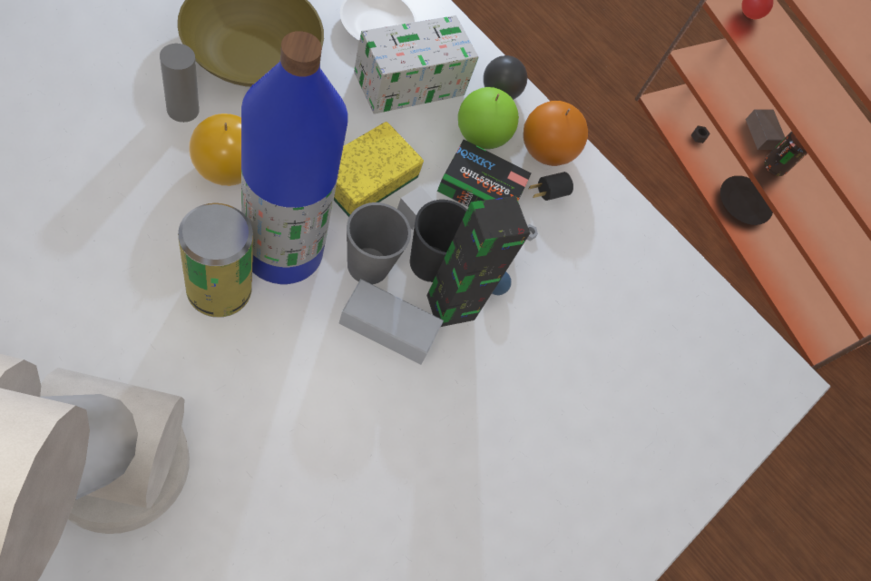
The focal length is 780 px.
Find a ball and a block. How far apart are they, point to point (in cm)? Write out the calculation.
Ball: at (506, 75), depth ≈ 97.0 cm
Block: at (390, 321), depth ≈ 80.6 cm
Difference across the image ≈ 32.8 cm
Depth difference = 97.0 - 80.6 = 16.4 cm
Total distance = √(difference across the image² + depth difference²) = √(32.8² + 16.4²) = 36.7 cm
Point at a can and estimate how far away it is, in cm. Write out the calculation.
Pixel: (217, 259)
Edge pixels: (181, 260), (251, 260)
Apparent size = 251 - 181 = 70 px
Physical size ≈ 6.2 cm
Depth = focal length · physical size / apparent size = 780 · 6.2 / 70 = 69.1 cm
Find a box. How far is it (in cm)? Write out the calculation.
Pixel: (477, 259)
Edge pixels: (451, 243), (502, 276)
Apparent size = √((502 - 451)² + (276 - 243)²) = 61 px
Physical size ≈ 6.0 cm
Depth = focal length · physical size / apparent size = 780 · 6.0 / 61 = 76.7 cm
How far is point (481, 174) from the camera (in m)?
0.92
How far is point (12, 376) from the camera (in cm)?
39.6
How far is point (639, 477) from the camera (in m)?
0.83
